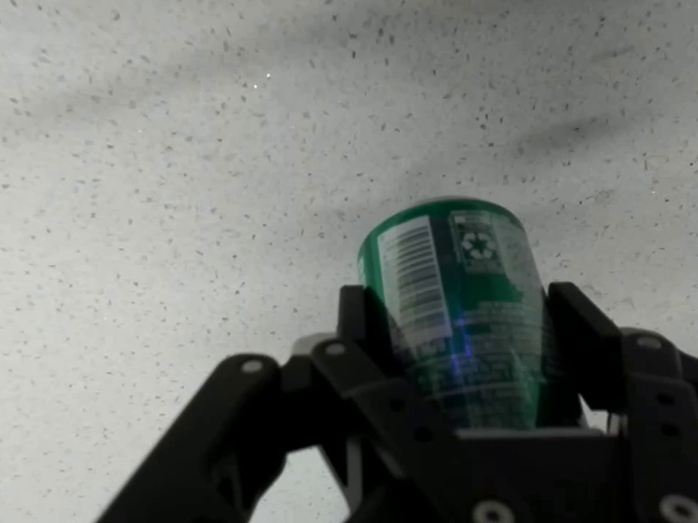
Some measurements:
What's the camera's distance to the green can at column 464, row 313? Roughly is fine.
The green can at column 464, row 313 sits about 13 centimetres away.
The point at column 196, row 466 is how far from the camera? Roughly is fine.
About 9 centimetres.
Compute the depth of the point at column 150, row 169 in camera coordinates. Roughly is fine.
About 24 centimetres.
